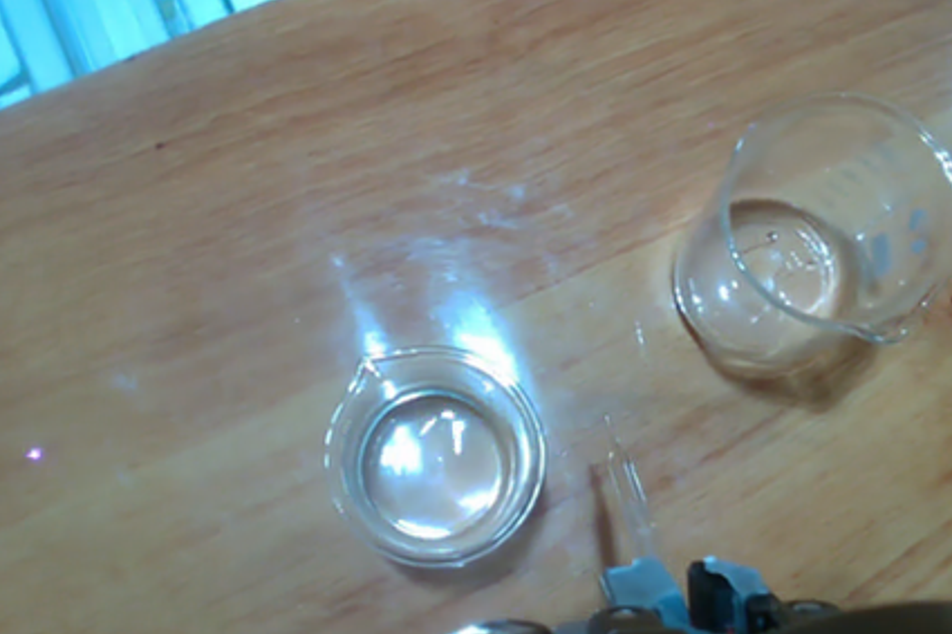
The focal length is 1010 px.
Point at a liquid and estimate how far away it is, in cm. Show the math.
Pixel: (435, 458)
Endpoints: (390, 413), (477, 521)
Apparent span = √((477 - 390)² + (521 - 413)²) = 139 px
Physical span ≈ 5.6 cm
Distance = focal length · physical span / apparent span = 1010 · 5.6 / 139 = 40.7 cm
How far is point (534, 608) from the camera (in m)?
0.41
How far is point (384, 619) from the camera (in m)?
0.40
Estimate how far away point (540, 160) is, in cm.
43.3
